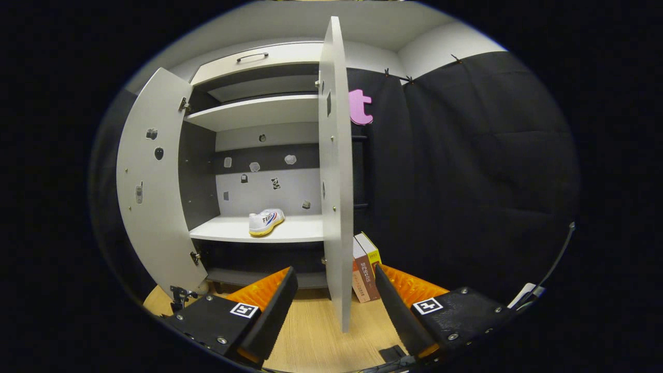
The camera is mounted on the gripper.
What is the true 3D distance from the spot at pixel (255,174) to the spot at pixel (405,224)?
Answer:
Somewhere around 79.6 cm.
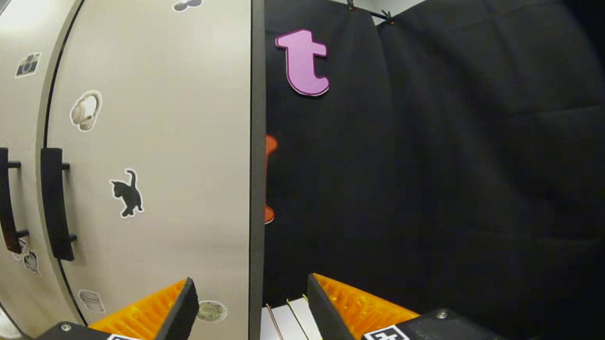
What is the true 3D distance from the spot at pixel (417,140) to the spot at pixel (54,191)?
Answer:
Somewhere around 93.6 cm.
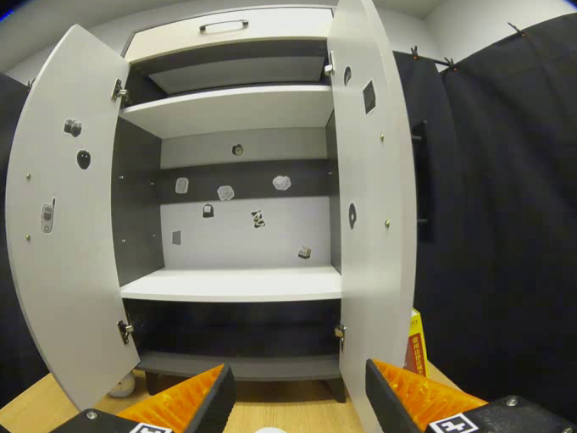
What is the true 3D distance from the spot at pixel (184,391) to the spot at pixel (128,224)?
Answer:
Somewhere around 57.1 cm.
